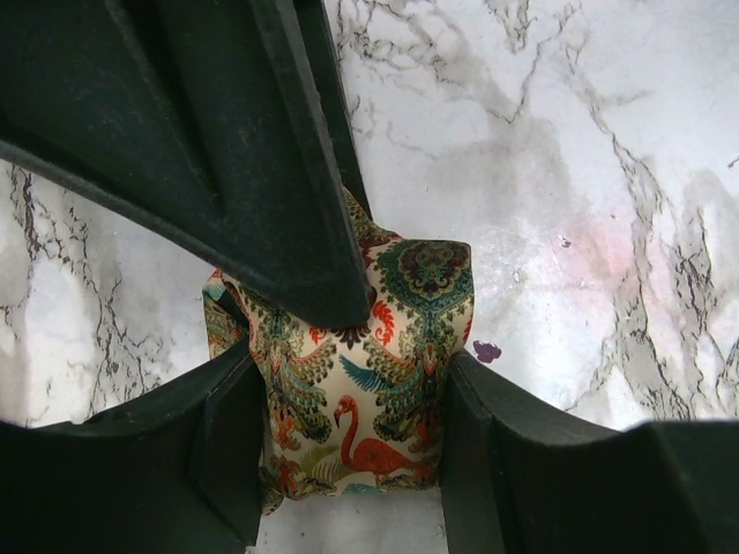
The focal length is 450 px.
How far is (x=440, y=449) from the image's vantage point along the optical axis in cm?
11.4

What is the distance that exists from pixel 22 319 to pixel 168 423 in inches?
5.10

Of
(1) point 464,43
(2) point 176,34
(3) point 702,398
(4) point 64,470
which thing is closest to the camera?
(4) point 64,470

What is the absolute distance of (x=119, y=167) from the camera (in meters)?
0.083

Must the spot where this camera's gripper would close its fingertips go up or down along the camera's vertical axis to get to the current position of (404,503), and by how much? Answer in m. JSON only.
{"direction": "down", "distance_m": 0.054}

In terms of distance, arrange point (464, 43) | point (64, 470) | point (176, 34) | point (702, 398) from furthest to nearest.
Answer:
point (464, 43), point (702, 398), point (176, 34), point (64, 470)

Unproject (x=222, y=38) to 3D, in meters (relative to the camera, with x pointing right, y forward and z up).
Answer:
(-0.024, 0.072, 0.039)

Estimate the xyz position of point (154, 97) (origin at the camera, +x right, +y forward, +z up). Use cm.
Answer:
(-3.7, 7.6, 3.1)

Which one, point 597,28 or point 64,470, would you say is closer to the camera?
point 64,470

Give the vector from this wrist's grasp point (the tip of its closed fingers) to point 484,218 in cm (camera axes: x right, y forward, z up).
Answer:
(4.8, 1.8, 4.2)

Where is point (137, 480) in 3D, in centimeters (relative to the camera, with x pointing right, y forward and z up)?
(-3.2, 6.2, -2.7)

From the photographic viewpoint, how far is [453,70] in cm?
17.9

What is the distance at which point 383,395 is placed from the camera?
102 millimetres

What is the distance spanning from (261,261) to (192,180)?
2.0 cm

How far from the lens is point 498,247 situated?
0.540 ft

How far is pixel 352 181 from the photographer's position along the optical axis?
154 millimetres

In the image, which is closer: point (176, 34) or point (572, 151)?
point (176, 34)

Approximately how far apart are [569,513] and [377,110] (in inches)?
6.19

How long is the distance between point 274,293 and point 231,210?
1.9cm

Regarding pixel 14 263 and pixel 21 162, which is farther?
pixel 14 263

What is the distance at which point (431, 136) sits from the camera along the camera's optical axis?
174 mm

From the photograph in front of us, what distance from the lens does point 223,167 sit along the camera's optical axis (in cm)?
8.4

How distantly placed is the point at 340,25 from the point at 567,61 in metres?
0.093

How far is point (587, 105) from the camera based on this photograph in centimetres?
17.6

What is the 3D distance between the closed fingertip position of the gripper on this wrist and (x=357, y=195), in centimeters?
4.9

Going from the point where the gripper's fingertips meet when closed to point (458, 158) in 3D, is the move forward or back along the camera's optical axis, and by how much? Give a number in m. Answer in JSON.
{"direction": "forward", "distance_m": 0.023}

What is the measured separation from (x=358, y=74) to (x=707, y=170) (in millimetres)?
139
